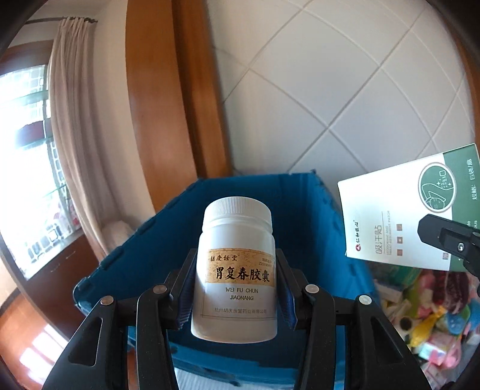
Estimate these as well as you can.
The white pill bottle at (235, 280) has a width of 4.1 cm.
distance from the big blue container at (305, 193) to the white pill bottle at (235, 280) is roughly 57.5 cm
